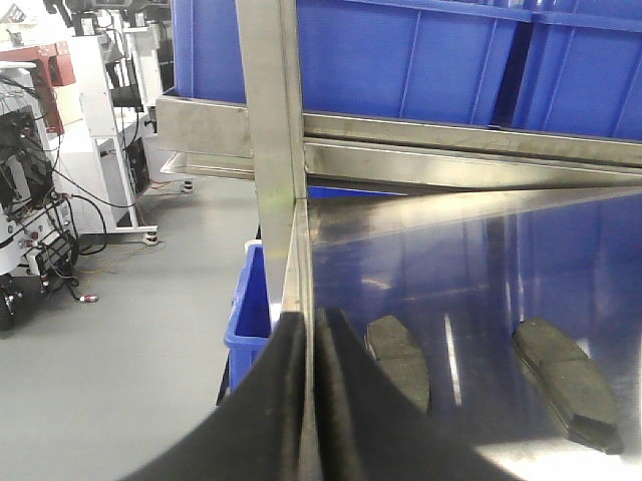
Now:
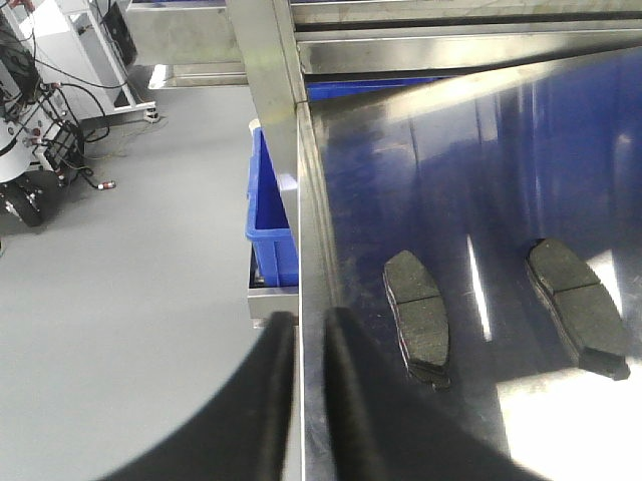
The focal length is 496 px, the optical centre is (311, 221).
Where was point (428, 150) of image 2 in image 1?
[415, 244]
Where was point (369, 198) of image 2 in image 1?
[356, 275]
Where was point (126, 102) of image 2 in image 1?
[129, 223]
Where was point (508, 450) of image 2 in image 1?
out of view
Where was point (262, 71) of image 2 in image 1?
[268, 164]
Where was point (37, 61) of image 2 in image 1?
[55, 171]
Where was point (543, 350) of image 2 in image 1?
[528, 418]
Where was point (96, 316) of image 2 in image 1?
[41, 432]
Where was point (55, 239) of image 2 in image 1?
[21, 346]
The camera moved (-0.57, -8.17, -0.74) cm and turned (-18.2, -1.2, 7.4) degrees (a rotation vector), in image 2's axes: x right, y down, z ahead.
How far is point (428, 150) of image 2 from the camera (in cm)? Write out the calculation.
In image 1: (415, 244)
Lens distortion: small
Without the rotation = (415, 244) rotated by (18.2, 1.2, -7.4) degrees = (422, 68)
Disparity in y = 68 - 150 = -82 px
Pixels from centre = 68 - 221 = -153 px
Depth = (focal length × move down - pixels from centre × move ahead) / disparity = (496 × (-8.17) - (-153) × (-0.74)) / (-82) = (-4052.32 - 113.22) / (-82) = -4165.54 / (-82) = 50.8 cm
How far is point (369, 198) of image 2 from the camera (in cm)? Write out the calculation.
In image 1: (356, 275)
Lens distortion: small
Without the rotation = (356, 275) rotated by (18.2, 1.2, -7.4) degrees = (364, 109)
Disparity in y = 109 - 198 = -89 px
Pixels from centre = 109 - 221 = -112 px
Depth = (focal length × move down - pixels from centre × move ahead) / disparity = (496 × (-8.17) - (-112) × (-0.74)) / (-89) = (-4052.32 - 82.88) / (-89) = -4135.2 / (-89) = 46.5 cm
